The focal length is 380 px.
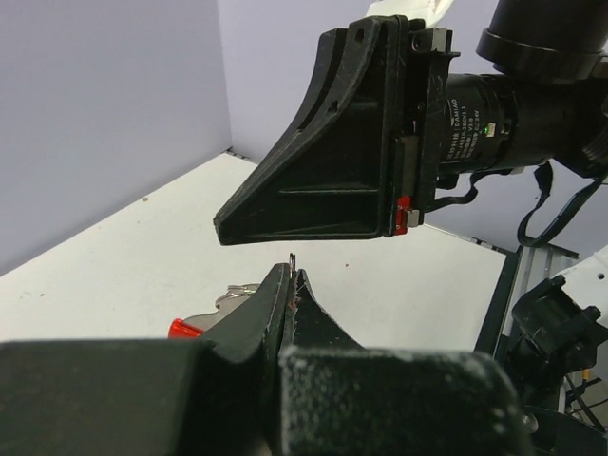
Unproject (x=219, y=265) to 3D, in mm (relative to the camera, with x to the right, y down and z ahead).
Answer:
(-144, 58, 658)

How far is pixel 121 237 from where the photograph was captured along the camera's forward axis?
0.713m

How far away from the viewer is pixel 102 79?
664 mm

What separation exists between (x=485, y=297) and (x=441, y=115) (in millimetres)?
526

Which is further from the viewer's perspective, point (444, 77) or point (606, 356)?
point (606, 356)

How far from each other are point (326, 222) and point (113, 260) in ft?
1.942

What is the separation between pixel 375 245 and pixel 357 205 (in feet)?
1.754

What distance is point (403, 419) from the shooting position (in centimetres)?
3.0

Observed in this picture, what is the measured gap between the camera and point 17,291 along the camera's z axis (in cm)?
60.5

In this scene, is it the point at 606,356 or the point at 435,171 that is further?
the point at 606,356

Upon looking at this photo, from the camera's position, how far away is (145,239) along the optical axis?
2.334ft

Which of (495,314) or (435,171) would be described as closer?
(435,171)

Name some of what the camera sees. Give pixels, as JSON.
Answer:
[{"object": "silver key", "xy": [232, 294]}]

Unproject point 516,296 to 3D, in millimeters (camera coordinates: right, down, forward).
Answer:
(355, 107, 613)

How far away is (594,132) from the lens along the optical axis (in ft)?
0.685

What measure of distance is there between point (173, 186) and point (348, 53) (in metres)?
0.758

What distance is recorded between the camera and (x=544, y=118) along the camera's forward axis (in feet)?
0.672

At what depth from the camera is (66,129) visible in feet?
2.113
